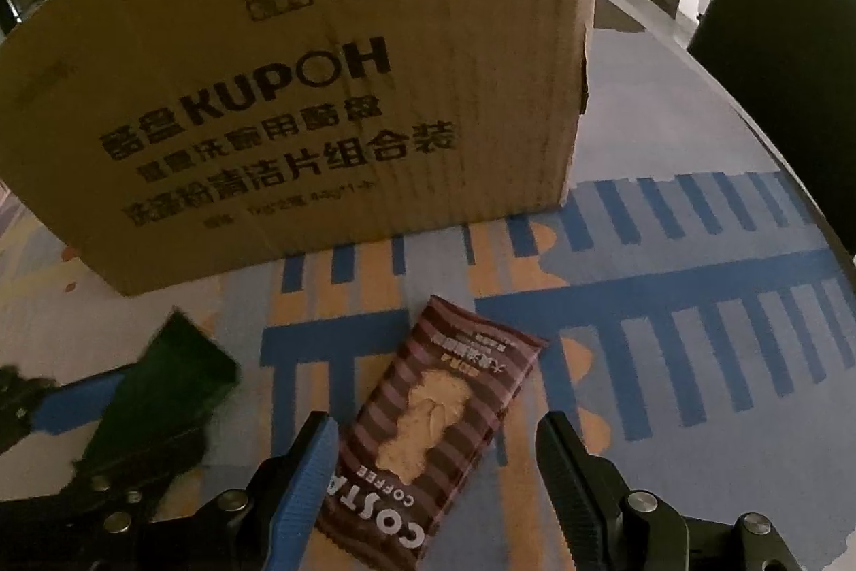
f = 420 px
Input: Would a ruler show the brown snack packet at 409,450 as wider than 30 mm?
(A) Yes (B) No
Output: A
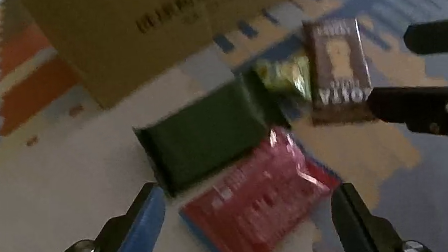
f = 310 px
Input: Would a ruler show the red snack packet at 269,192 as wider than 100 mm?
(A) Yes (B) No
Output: B
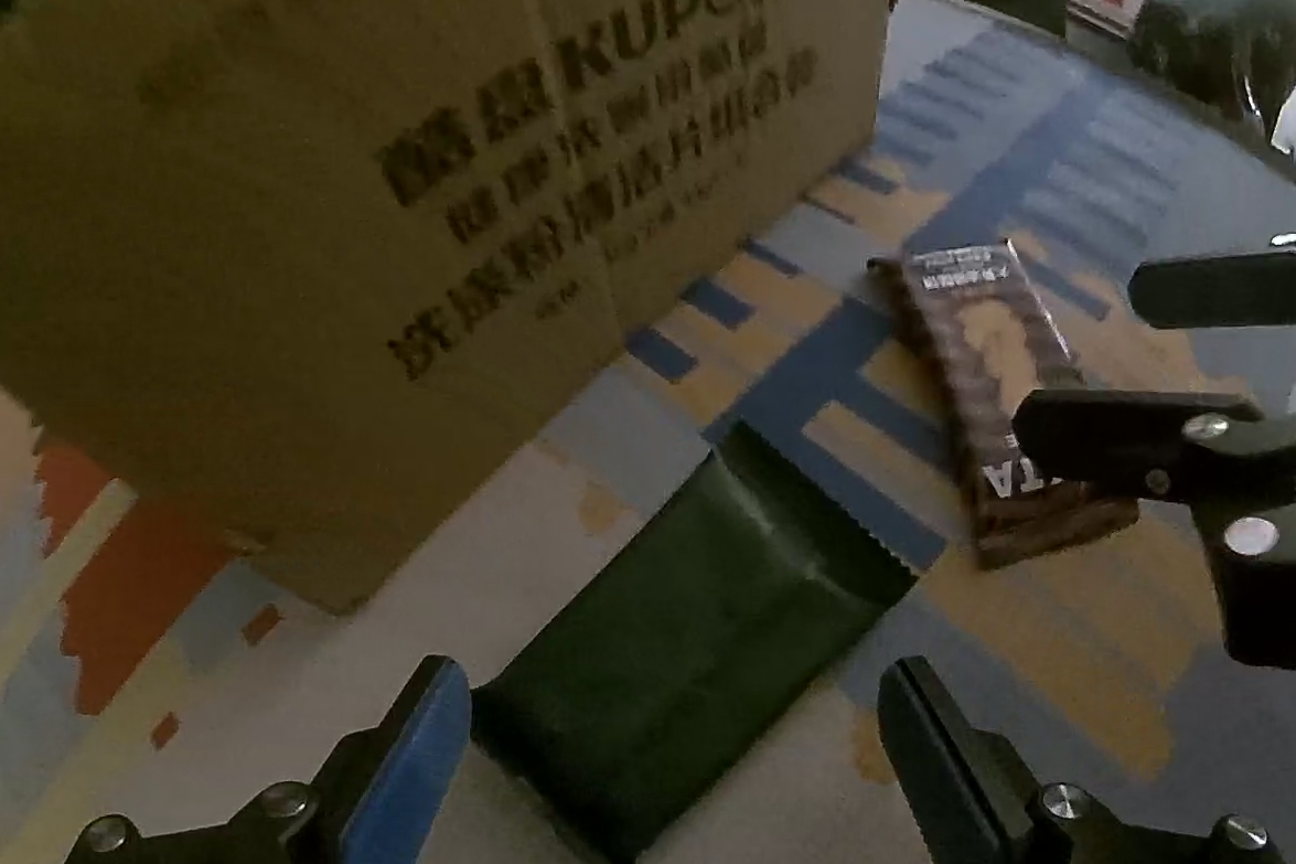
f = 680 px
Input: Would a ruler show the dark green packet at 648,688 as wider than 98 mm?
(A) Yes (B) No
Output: B
